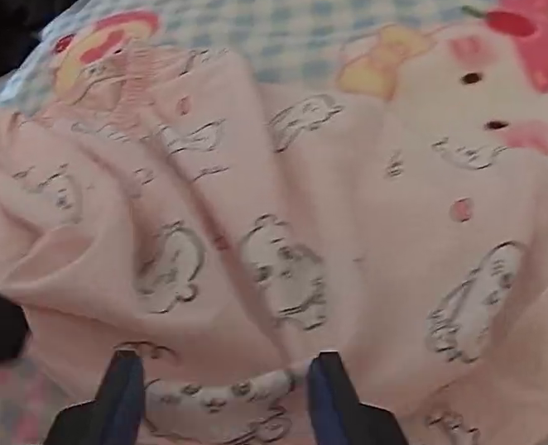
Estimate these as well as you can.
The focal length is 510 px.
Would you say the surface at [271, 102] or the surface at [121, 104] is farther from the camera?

The surface at [121, 104].

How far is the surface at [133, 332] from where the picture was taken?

6.1 inches.

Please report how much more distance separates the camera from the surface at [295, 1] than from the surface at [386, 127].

4.9 inches.

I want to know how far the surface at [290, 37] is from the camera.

12.7 inches.

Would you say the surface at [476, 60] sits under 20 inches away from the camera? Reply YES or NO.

YES.

